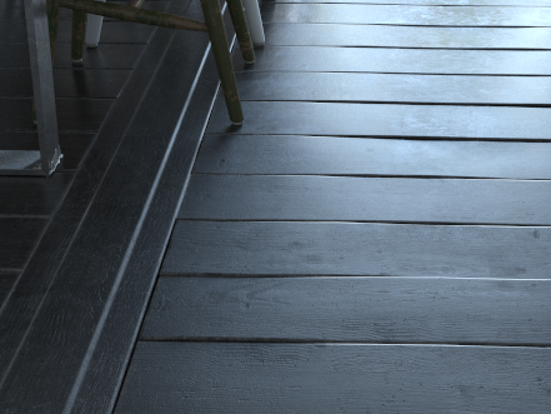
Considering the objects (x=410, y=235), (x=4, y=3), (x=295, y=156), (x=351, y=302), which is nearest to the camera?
(x=351, y=302)

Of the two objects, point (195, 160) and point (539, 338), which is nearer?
point (539, 338)

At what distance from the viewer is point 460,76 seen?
8.00 feet

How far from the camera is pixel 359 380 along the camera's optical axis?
147cm

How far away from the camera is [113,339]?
1.56 metres

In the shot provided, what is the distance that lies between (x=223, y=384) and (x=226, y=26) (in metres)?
1.46

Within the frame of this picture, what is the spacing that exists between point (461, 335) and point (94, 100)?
1092 millimetres

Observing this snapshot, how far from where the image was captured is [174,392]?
1.46 meters

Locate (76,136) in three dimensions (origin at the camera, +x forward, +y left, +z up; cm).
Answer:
(217, 39, 14)

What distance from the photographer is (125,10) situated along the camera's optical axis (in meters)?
2.14

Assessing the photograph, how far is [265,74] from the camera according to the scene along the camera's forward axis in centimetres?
246

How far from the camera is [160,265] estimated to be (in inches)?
68.7

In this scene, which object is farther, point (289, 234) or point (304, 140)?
point (304, 140)

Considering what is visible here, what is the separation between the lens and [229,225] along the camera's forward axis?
1.85m

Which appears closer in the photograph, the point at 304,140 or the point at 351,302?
the point at 351,302

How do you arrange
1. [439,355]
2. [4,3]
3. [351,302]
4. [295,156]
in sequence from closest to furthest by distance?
[439,355] < [351,302] < [295,156] < [4,3]

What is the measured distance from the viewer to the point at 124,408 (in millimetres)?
1434

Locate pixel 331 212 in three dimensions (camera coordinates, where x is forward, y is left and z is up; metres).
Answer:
(1.88, -0.10, -0.01)

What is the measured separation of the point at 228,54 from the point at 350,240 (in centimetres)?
56

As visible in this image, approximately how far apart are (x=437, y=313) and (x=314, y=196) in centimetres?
41

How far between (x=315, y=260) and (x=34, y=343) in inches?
17.5

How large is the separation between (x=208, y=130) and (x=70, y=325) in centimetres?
70

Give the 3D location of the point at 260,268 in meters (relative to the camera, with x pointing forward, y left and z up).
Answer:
(1.73, 0.02, -0.09)
